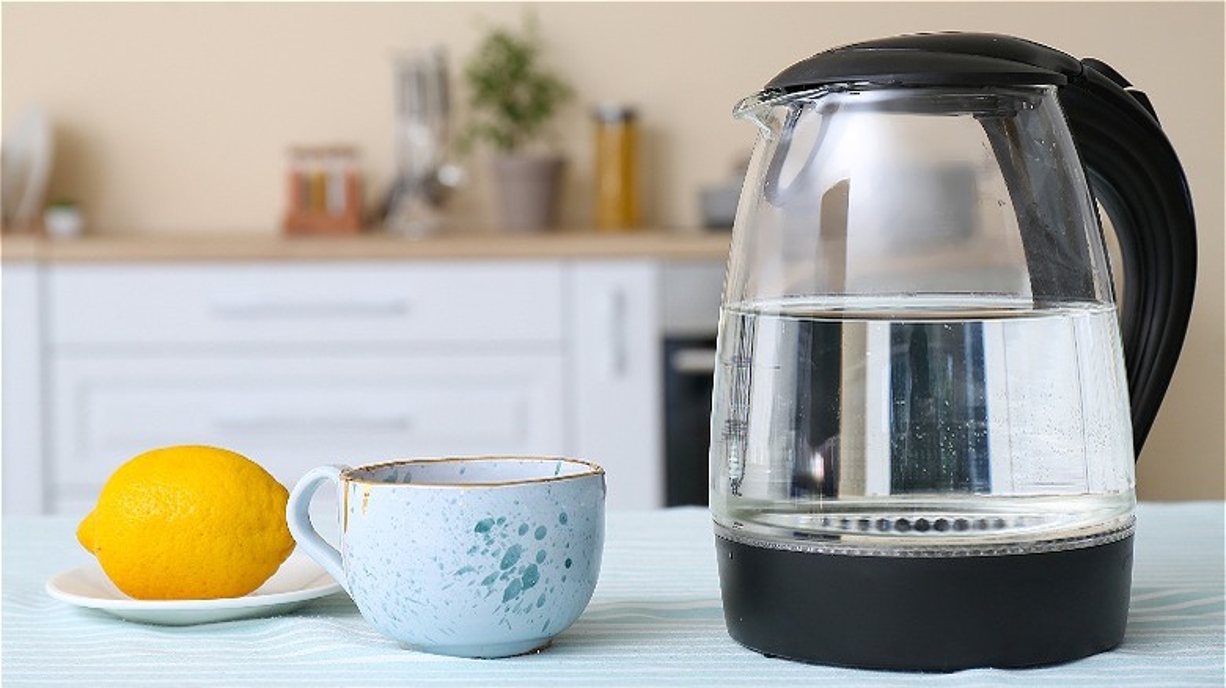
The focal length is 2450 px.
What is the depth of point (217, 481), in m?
0.99
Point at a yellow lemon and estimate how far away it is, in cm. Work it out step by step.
Position in the image: (189, 525)
Endpoints: (77, 530), (285, 520)
Size in the image = √((285 - 77)² + (530 - 520)²) = 208 px
Physical size ≈ 8.4 cm
Distance from the camera = focal length · physical size / size in the image = 2450 · 8.4 / 208 = 98.9 cm
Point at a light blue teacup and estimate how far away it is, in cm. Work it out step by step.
Position in the image: (462, 548)
Endpoints: (289, 530), (598, 555)
Size in the image = √((598 - 289)² + (555 - 530)²) = 310 px
Physical size ≈ 11.5 cm
Distance from the camera = focal length · physical size / size in the image = 2450 · 11.5 / 310 = 90.9 cm
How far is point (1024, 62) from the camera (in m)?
0.93
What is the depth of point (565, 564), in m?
0.92
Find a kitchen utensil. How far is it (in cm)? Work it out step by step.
Position in the image: (942, 354)
Endpoints: (895, 665), (989, 38)
Size in the image = √((989 - 895)² + (665 - 38)²) = 634 px
Physical size ≈ 24.4 cm
Distance from the camera = focal length · physical size / size in the image = 2450 · 24.4 / 634 = 94.3 cm
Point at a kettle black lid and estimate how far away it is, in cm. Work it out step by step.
Position in the image: (932, 62)
Endpoints: (766, 87), (1074, 58)
Size in the image = √((1074 - 766)² + (87 - 58)²) = 309 px
Physical size ≈ 11.6 cm
Distance from the camera = focal length · physical size / size in the image = 2450 · 11.6 / 309 = 92.0 cm
